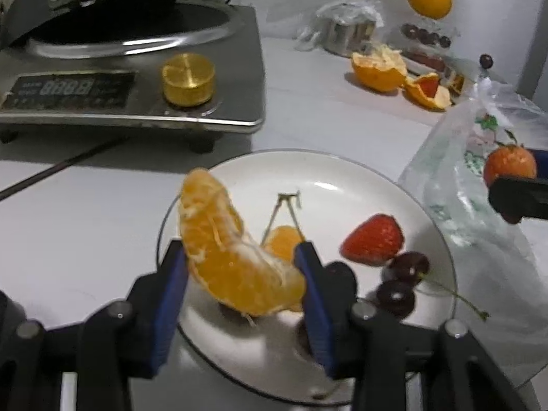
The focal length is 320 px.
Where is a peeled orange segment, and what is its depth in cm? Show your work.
Location: (228, 251)
Opposite edges: (179, 198), (278, 312)
Apparent size = √((278 - 179)² + (312 - 198)²) = 151 px
Physical size ≈ 5.4 cm
Depth = focal length × physical size / apparent size = 320 × 5.4 / 151 = 11.4 cm
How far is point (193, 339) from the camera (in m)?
0.126
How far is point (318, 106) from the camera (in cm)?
38.6
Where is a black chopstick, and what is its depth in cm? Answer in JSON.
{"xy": [34, 179], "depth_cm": 23.9}
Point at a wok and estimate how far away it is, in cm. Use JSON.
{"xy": [143, 15], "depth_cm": 33.6}
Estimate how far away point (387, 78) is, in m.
0.417
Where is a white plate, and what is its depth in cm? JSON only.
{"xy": [344, 174], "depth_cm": 23.6}
